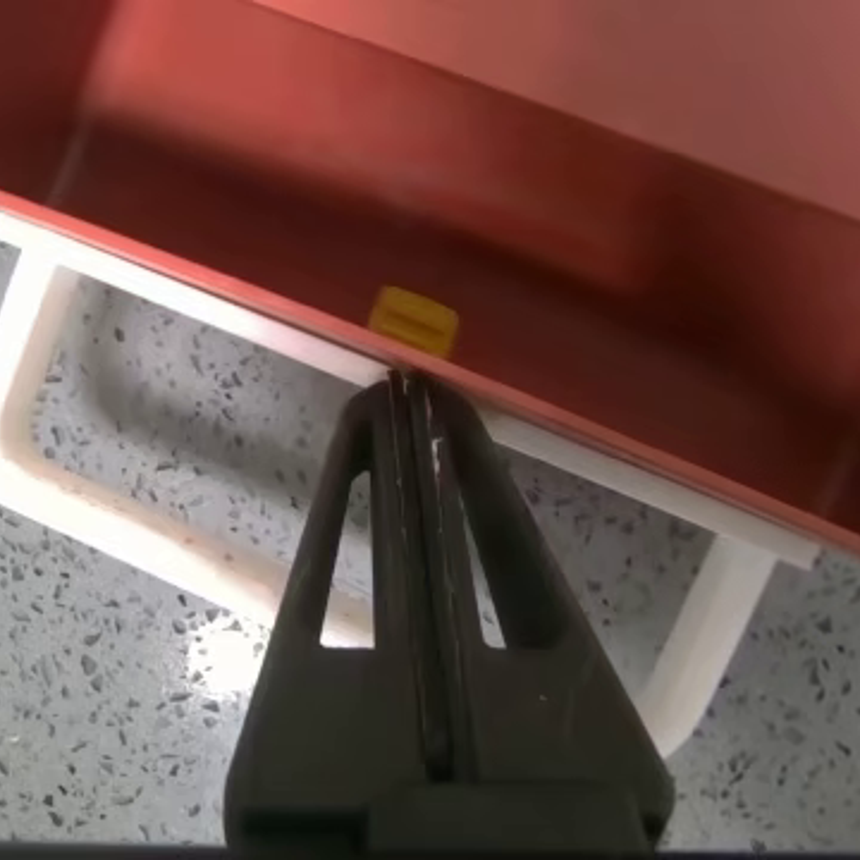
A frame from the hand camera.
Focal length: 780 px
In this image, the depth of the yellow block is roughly 0.141 meters.
